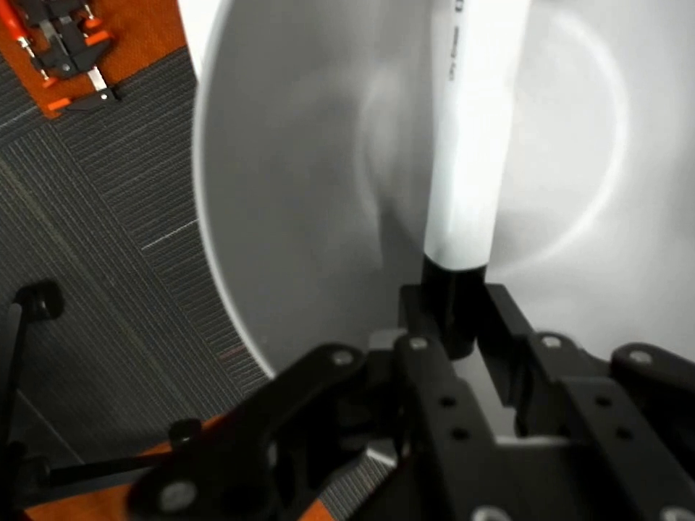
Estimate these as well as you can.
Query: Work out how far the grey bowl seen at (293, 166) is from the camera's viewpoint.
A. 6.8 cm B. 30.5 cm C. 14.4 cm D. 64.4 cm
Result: C
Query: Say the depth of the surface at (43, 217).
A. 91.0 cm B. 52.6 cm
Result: A
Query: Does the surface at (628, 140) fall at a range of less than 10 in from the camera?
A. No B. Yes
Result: B
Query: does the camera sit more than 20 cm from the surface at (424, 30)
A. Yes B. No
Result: B
